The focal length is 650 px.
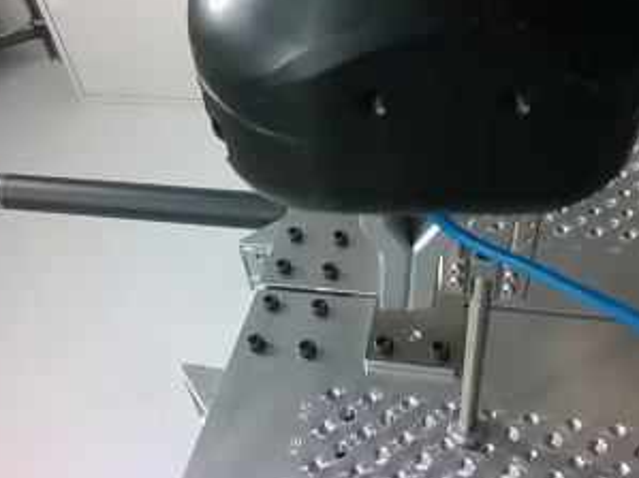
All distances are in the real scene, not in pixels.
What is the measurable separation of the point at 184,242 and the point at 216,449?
117.4cm

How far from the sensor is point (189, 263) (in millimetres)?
1420

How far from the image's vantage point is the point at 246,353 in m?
0.36

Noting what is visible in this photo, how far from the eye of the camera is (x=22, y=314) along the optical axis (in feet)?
4.51

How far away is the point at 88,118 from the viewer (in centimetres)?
183.4

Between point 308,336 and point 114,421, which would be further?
point 114,421

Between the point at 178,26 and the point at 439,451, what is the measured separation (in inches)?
61.26

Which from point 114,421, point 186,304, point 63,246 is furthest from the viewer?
point 63,246

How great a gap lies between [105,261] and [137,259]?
72 millimetres

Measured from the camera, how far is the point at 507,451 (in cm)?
30.2

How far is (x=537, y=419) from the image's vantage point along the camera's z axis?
0.31 meters

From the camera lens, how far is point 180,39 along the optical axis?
1694 millimetres

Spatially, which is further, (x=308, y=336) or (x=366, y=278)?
(x=366, y=278)

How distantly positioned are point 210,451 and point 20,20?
6.822ft

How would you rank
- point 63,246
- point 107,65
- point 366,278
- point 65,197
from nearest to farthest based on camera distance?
point 366,278
point 65,197
point 63,246
point 107,65

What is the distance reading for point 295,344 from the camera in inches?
14.34

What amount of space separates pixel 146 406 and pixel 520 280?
94.9 cm

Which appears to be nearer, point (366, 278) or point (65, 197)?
point (366, 278)

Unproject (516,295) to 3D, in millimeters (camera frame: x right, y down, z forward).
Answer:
(114, 33, 370)

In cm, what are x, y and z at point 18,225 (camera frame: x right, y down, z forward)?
(-70.5, -3.2, 157.7)

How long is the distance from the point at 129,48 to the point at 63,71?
0.41 m

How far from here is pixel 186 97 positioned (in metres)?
1.82

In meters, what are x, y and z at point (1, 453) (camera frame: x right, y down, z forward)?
(-0.544, 0.369, 1.139)
